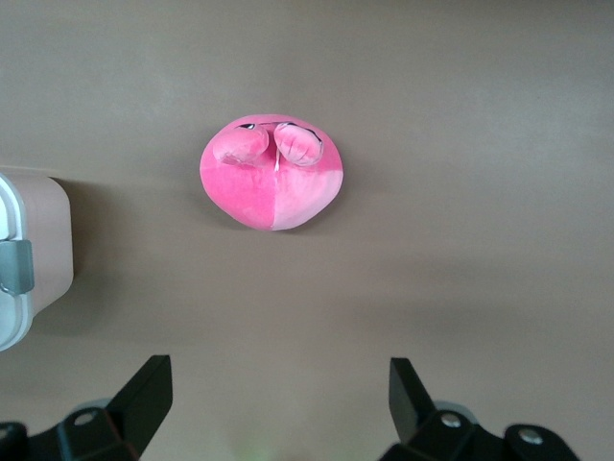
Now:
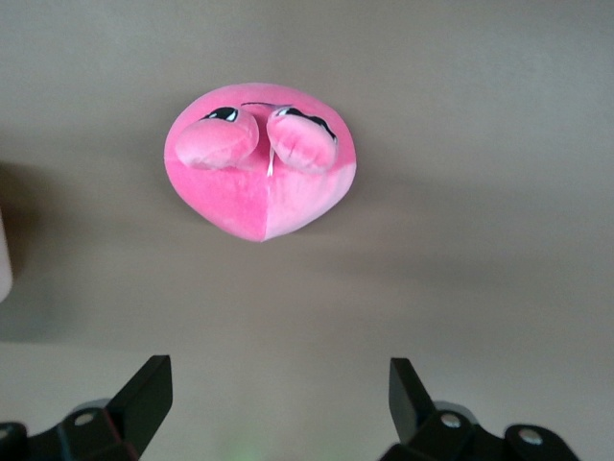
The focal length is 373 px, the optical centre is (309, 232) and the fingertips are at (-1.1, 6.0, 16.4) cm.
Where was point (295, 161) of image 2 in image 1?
[293, 155]
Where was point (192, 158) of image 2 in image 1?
[224, 153]
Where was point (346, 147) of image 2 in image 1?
[334, 157]
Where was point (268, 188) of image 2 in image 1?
[275, 179]
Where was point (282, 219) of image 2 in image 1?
[286, 205]
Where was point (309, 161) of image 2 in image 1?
[302, 154]
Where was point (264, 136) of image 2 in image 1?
[272, 142]
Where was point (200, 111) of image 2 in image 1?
[229, 129]
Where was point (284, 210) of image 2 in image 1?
[288, 198]
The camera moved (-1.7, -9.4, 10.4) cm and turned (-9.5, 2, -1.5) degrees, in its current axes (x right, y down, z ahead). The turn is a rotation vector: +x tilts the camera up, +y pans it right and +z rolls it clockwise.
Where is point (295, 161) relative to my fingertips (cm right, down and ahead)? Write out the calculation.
Same point in image 1: (293, 155)
Lens distortion: small
Without the rotation = (293, 155) rotated by (9.5, -2, 1.5) degrees = (282, 87)
Shift in y = 87 - 161 = -74 px
Pixels from centre = 87 - 232 = -145 px
Depth = (focal length * move down - pixels from centre * move ahead) / shift = (373 * (-9.4) - (-145) * 10.4) / (-74) = (-3506.2 - (-1508)) / (-74) = -1998.2 / (-74) = 27.0 cm
Right of the camera = (x - centre x) * depth / focal length = (295 - 309) * 27.0 / 373 = -1.0 cm
Down from the camera = (y - centre y) * depth / focal length = (161 - 232) * 27.0 / 373 = -5.1 cm
From the fingertips = (right, down, depth) - fingertips = (-1.0, -5.1, 27.0) - (-1.1, 6.0, 16.4) = (0.1, -11.1, 10.6) cm
Would closing now pinch that exact spot? no
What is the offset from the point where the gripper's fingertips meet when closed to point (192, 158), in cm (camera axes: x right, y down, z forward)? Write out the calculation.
Same point in image 1: (224, 153)
Lens distortion: small
Without the rotation = (224, 153) rotated by (9.5, -2, 1.5) degrees = (208, 82)
Shift in y = 82 - 158 = -76 px
Pixels from centre = 82 - 232 = -150 px
Depth = (focal length * move down - pixels from centre * move ahead) / shift = (373 * (-9.4) - (-150) * 10.4) / (-76) = (-3506.2 - (-1560)) / (-76) = -1946.2 / (-76) = 25.6 cm
Right of the camera = (x - centre x) * depth / focal length = (192 - 309) * 25.6 / 373 = -8.0 cm
Down from the camera = (y - centre y) * depth / focal length = (158 - 232) * 25.6 / 373 = -5.1 cm
From the fingertips = (right, down, depth) - fingertips = (-8.0, -5.1, 25.6) - (-1.1, 6.0, 16.4) = (-6.9, -11.1, 9.2) cm
Would closing now pinch that exact spot? no
